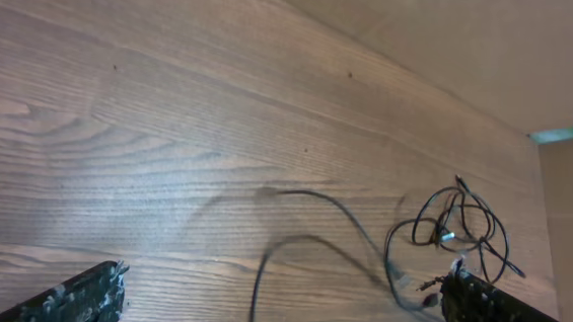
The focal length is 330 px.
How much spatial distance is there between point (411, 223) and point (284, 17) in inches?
15.56

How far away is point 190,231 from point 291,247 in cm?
13.5

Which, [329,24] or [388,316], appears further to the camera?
[329,24]

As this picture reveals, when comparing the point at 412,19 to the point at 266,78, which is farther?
the point at 412,19

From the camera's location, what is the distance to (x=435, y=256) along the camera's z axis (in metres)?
0.590

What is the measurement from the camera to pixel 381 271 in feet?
1.663

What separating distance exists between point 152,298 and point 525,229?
2.885ft

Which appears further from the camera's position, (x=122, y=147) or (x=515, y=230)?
(x=515, y=230)

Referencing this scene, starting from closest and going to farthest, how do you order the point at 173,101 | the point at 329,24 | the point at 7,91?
the point at 7,91
the point at 173,101
the point at 329,24

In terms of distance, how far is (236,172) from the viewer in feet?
1.318

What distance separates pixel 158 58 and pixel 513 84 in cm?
69.0

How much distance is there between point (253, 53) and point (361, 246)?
321mm

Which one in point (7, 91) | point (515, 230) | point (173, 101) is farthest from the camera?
point (515, 230)

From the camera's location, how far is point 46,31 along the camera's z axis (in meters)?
0.317

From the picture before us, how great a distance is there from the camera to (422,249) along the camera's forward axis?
0.572 m

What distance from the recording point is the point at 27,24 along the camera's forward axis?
31.0 cm

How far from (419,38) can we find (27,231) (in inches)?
23.48

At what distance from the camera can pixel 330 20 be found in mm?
534

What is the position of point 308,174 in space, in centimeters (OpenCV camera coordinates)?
(3.1, 1.9, 46.2)

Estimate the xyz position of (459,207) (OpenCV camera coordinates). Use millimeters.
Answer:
(350, 93, 660)

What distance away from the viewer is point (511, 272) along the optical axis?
0.734m

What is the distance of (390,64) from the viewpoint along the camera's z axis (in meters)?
0.616

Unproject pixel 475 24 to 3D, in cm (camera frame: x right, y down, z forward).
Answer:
(30.0, -21.7, 52.1)
